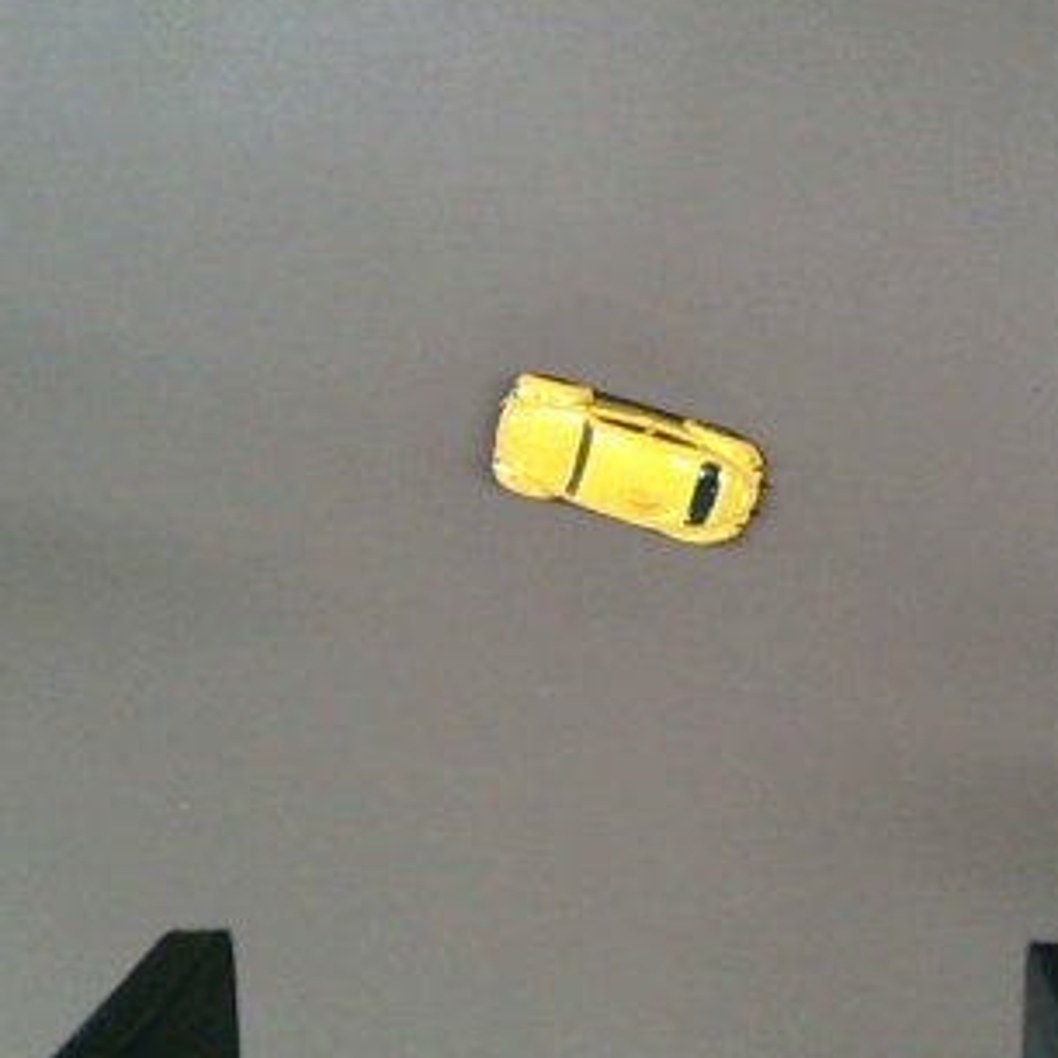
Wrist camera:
**What's the actual width across the yellow beetle car @ (x=664, y=473)?
(1) 0.079 meters
(2) 0.024 meters
(3) 0.044 meters
(4) 0.141 meters**
3

**Figure out the length of the yellow beetle car @ (x=664, y=473).
(1) 0.203 meters
(2) 0.056 meters
(3) 0.029 meters
(4) 0.106 meters**
4

**The yellow beetle car @ (x=664, y=473) is how far from the camera?
(1) 2.193 meters
(2) 0.837 meters
(3) 1.355 meters
(4) 0.517 meters**
4

